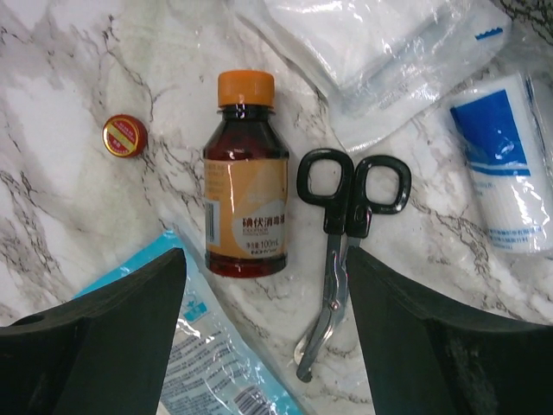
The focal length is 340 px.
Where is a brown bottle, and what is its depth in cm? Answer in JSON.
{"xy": [246, 156], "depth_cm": 15.7}
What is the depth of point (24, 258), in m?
0.239
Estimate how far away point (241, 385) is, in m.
0.211
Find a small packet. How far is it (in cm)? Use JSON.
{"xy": [216, 376], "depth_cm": 21.1}
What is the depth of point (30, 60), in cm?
21.2
